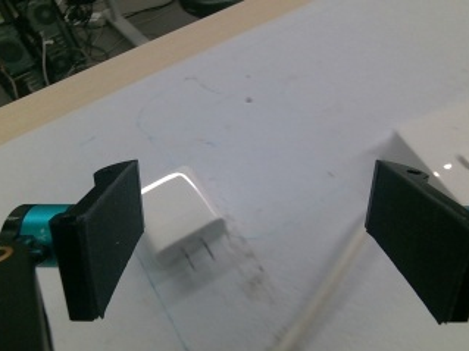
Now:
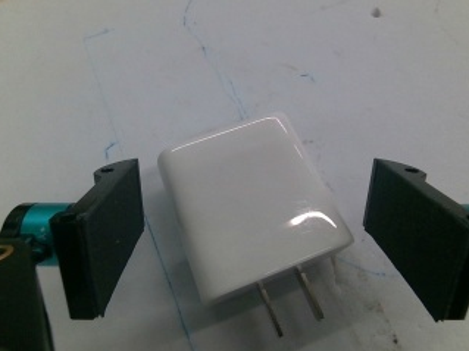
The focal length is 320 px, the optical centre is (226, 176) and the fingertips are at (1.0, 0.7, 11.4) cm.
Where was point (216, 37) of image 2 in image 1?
[158, 130]
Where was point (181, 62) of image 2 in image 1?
[138, 148]
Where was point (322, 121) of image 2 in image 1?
[219, 166]
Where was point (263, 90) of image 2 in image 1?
[186, 155]
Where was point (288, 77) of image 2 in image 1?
[200, 145]
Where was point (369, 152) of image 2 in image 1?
[245, 178]
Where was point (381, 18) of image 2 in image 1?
[251, 102]
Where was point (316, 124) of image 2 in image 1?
[216, 168]
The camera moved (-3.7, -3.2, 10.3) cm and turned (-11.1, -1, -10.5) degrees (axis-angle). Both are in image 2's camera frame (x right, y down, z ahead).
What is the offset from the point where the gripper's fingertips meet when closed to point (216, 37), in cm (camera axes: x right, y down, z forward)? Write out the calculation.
Match in image 1: (158, 130)
Lens distortion: small
Without the rotation = (158, 130) rotated by (11.1, 1, 10.5) degrees = (176, 53)
Shift in x = 176 − 216 = -40 px
Pixels from centre = 176 − 226 = -50 px
Depth = (focal length × move right − pixels from centre × move ahead) / shift = (320 × (-3.7) − (-50) × 10.3) / (-40) = (-1184 − (-515)) / (-40) = -669 / (-40) = 16.7 cm
Right of the camera = (x − centre x) × depth / focal length = (216 − 226) × 16.7 / 320 = -0.5 cm
Down from the camera = (y − centre y) × depth / focal length = (37 − 176) × 16.7 / 320 = -7.3 cm
From the fingertips = (right, down, depth) − fingertips = (-0.5, -7.3, 16.7) − (1.0, 0.7, 11.4) = (-1.5, -8.0, 5.3) cm
Between the fingers? no
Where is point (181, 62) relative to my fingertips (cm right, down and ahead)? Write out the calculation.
Match in image 1: (138, 148)
Lens distortion: small
Without the rotation = (138, 148) rotated by (11.1, 1, 10.5) degrees = (153, 68)
Shift in x = 153 − 181 = -28 px
Pixels from centre = 153 − 226 = -73 px
Depth = (focal length × move right − pixels from centre × move ahead) / shift = (320 × (-3.7) − (-73) × 10.3) / (-28) = (-1184 − (-751.9)) / (-28) = -432.1 / (-28) = 15.4 cm
Right of the camera = (x − centre x) × depth / focal length = (181 − 226) × 15.4 / 320 = -2.2 cm
Down from the camera = (y − centre y) × depth / focal length = (62 − 176) × 15.4 / 320 = -5.5 cm
From the fingertips = (right, down, depth) − fingertips = (-2.2, -5.5, 15.4) − (1.0, 0.7, 11.4) = (-3.2, -6.2, 4.0) cm
Between the fingers? no
